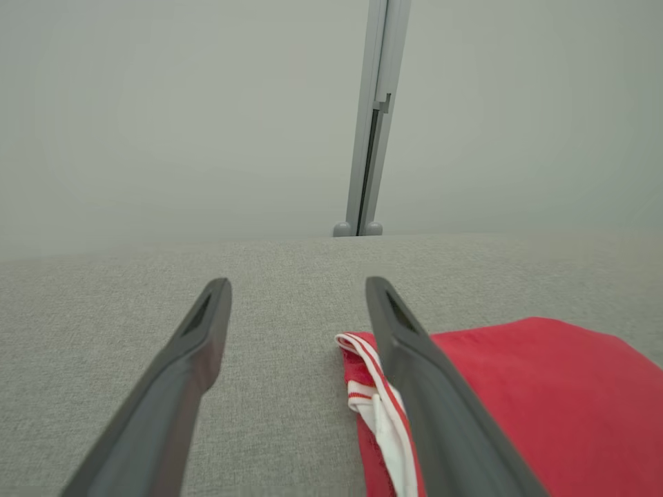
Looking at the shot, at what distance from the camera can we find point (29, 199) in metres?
0.596

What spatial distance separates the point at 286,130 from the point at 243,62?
13.4 centimetres

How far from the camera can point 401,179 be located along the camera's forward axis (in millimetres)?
741

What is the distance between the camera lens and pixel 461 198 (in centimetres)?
79.3

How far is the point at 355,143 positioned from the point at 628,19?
578mm

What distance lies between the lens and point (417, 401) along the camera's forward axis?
2.84 inches

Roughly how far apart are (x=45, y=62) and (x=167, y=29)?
0.207 m

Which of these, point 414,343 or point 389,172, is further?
point 389,172

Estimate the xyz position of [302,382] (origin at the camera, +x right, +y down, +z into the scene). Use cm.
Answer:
(-1.9, 8.8, 21.5)

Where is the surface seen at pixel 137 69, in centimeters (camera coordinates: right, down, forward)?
(-32.4, -30.2, 54.7)

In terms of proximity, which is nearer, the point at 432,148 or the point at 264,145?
the point at 264,145

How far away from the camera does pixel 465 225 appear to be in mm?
832

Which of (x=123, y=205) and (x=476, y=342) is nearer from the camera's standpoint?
(x=476, y=342)

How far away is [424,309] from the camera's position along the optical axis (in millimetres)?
291

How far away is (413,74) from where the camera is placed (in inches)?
25.41

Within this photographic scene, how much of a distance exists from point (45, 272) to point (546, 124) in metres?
0.908

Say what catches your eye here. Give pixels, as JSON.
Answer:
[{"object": "garment", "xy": [554, 406]}]

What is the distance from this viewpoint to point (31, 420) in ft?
0.575
